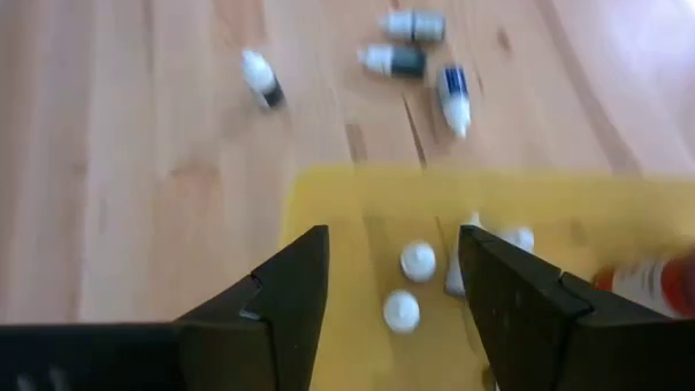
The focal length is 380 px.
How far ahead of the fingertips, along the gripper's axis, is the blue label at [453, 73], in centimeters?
16.1 centimeters
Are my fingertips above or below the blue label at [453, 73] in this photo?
below
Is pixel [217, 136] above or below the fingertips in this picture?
above
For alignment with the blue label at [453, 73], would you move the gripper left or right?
right
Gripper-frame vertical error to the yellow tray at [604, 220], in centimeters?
down by 4.8 centimeters
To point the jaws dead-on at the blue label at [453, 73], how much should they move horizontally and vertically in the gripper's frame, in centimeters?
right by 4.7 centimeters; up by 3.6 centimeters
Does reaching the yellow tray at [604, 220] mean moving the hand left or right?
right
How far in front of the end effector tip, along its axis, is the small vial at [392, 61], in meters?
0.171 meters
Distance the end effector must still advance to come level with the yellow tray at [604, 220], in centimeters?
11.3 centimeters
